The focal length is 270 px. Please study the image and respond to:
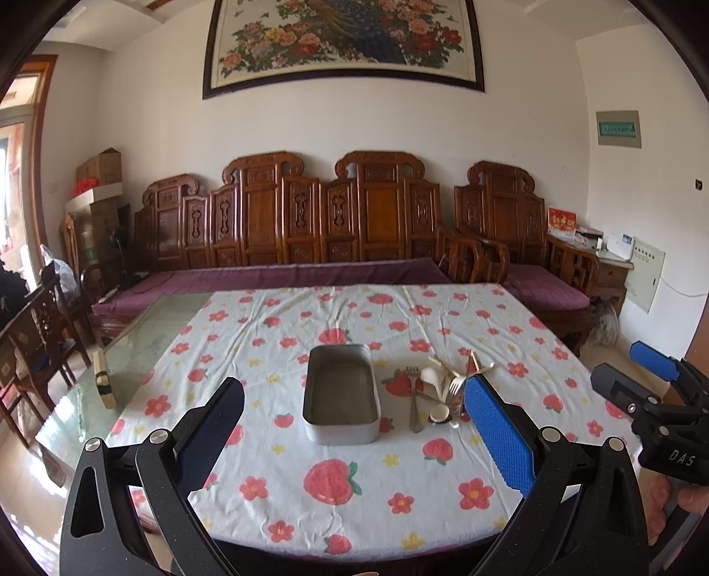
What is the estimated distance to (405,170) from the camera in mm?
1435

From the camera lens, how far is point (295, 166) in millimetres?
1420

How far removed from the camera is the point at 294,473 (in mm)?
341

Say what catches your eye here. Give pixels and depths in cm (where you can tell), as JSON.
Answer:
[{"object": "carved wooden sofa", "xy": [310, 230], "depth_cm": 151.3}, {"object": "table", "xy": [509, 310], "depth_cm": 77.9}, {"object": "empty grey metal tray", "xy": [341, 391], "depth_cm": 50.2}, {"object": "small block", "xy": [102, 381]}]

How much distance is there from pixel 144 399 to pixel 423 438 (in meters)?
0.573

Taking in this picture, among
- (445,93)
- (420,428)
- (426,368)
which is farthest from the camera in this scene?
(445,93)

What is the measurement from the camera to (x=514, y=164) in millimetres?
1410

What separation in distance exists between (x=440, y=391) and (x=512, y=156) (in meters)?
1.694

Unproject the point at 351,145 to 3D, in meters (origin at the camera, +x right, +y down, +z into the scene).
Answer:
(-0.015, -0.910, 1.407)

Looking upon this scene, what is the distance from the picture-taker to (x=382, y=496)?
308mm

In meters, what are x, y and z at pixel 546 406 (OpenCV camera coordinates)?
(0.386, 0.211, 0.418)

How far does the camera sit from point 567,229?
4.774 ft

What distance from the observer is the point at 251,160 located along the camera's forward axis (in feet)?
4.566

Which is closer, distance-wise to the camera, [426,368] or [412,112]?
[426,368]

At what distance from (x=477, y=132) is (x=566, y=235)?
3.131 ft

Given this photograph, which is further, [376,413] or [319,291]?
[319,291]

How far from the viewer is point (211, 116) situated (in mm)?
1270

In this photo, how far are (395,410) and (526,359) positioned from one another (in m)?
0.365
